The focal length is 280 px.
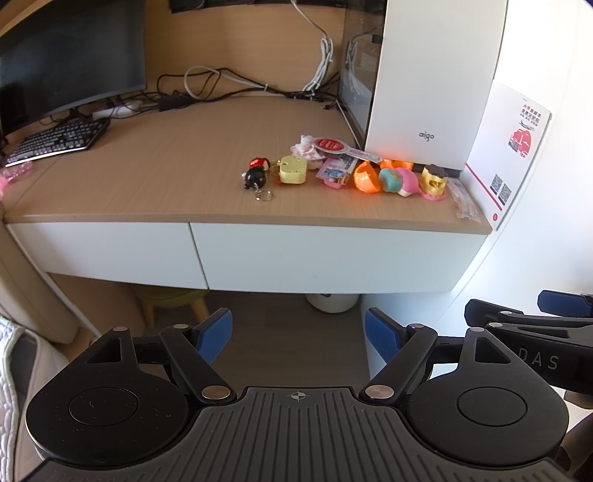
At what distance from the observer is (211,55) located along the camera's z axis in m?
0.644

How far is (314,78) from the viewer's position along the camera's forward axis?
0.695 metres

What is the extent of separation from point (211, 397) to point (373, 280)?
0.430 meters

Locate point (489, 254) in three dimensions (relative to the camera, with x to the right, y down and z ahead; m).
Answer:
(0.327, 0.003, 0.400)

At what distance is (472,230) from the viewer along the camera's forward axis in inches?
15.36

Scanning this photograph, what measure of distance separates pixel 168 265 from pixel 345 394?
434mm

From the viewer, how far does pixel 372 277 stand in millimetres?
459

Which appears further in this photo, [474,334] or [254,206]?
[254,206]

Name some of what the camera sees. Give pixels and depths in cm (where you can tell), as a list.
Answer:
- black-and-red figure keychain [256,176]: 38.8 cm
- white computer case [426,93]: 36.2 cm
- yellow case [294,169]: 39.7 cm
- monitor [67,59]
- yellow-and-pink toy [434,182]: 40.3 cm
- orange shell [365,178]: 38.6 cm

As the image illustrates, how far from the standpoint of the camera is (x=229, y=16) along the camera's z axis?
0.566m

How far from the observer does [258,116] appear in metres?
0.616

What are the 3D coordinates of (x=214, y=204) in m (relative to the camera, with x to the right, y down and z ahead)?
(-0.108, -0.065, 0.378)

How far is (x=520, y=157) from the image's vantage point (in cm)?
30.5

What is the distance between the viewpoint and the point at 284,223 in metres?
0.372

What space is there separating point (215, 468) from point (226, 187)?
399mm

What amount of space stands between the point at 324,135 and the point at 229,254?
320 millimetres

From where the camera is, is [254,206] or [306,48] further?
[306,48]

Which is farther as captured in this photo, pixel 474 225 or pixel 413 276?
pixel 413 276
